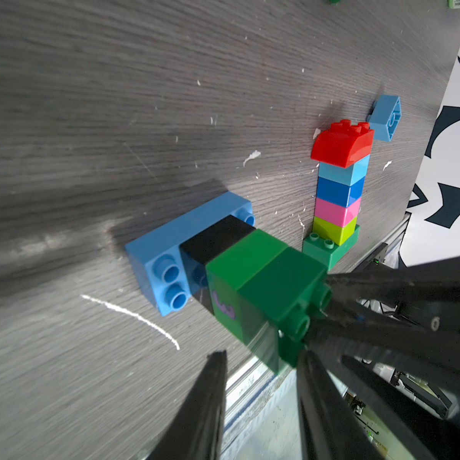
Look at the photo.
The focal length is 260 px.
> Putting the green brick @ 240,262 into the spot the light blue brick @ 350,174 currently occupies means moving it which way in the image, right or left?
right
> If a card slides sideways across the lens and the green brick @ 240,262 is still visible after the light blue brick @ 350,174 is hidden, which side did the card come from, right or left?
right
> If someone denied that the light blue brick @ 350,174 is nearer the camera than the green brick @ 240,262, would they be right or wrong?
right
